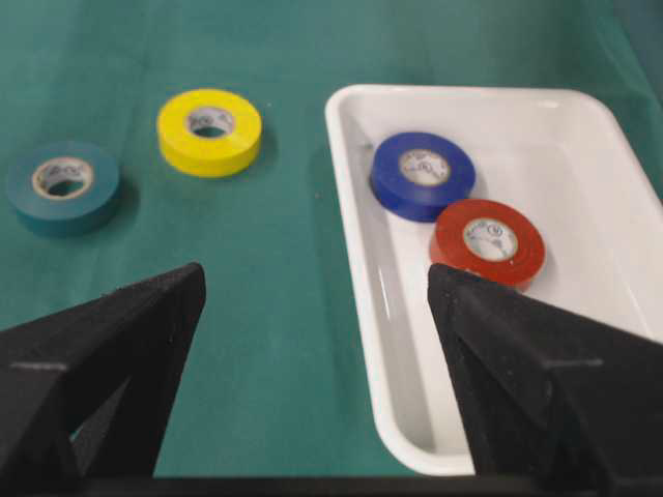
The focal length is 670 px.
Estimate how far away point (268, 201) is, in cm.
45.9
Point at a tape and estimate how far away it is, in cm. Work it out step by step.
Pixel: (208, 128)
Edges: (157, 133), (260, 133)
Size in the image = 260 - 157 = 103 px
True size ≈ 7.0 cm
Depth = focal length × true size / size in the image = 670 × 7.0 / 103 = 45.5 cm
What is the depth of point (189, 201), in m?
0.451
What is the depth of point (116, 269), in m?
0.411
